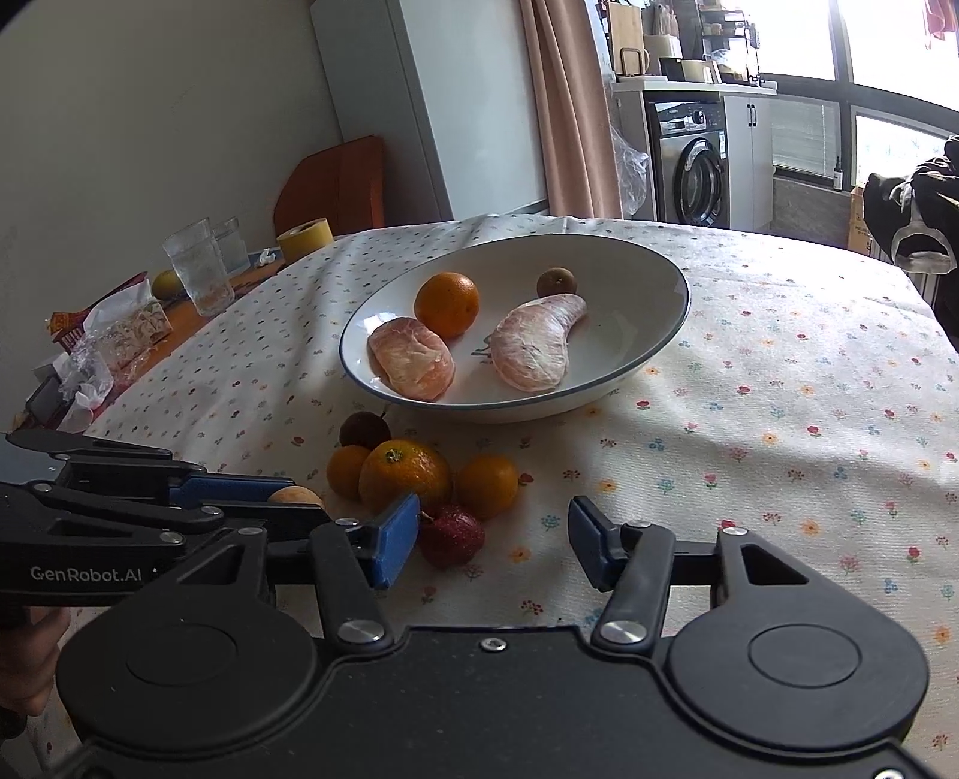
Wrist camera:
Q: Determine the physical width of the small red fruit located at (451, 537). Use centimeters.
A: 2.5 centimeters
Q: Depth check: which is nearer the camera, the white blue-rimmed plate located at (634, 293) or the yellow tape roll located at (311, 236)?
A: The white blue-rimmed plate
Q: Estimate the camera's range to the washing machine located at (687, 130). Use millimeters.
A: 1411 millimeters
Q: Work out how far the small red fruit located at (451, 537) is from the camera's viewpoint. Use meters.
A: 0.158 meters
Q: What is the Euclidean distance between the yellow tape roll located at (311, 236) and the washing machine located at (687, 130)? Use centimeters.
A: 156.0 centimeters
